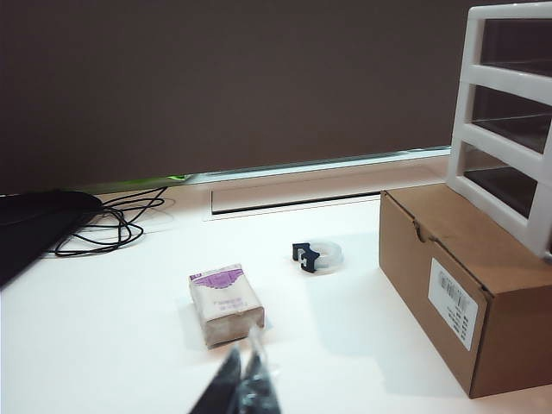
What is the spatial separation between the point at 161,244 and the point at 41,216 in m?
0.207

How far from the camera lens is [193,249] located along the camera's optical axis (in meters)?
0.490

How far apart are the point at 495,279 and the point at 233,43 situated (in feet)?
1.652

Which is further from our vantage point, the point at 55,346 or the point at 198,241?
the point at 198,241

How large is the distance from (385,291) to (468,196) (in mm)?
119

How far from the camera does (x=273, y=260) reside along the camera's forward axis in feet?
1.496

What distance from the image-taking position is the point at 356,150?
2.321 feet

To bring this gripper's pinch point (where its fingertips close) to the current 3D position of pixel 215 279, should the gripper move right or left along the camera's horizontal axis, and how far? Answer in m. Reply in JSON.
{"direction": "left", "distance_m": 0.055}

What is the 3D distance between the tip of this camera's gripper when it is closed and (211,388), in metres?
0.229

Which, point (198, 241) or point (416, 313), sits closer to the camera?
point (416, 313)

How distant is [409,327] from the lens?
1.128 feet

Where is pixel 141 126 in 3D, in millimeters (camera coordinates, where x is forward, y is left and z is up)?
(639, 230, 133)

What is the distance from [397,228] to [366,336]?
102 millimetres

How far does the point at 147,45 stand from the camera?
23.08 inches

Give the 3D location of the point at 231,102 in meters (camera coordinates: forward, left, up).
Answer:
(0.638, 0.084, 0.173)

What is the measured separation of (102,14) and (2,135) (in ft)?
0.835

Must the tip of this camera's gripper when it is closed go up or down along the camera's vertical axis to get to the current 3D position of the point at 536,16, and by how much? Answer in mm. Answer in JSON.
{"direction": "up", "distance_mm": 169}

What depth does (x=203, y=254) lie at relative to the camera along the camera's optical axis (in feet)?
1.572

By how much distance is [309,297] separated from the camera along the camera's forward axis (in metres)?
0.390

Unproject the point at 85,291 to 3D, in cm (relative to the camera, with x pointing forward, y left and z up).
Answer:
(42.6, 21.4, -9.1)

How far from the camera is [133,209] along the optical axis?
24.13 inches

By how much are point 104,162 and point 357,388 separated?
55.3 centimetres

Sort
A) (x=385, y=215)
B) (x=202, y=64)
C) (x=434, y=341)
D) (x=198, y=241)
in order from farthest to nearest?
1. (x=202, y=64)
2. (x=198, y=241)
3. (x=385, y=215)
4. (x=434, y=341)

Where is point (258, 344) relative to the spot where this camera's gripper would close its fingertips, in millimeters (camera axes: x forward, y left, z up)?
(242, 12, -79)

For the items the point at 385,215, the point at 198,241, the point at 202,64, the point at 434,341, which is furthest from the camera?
the point at 202,64

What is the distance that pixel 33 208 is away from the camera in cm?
59.4

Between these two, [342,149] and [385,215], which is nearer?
[385,215]
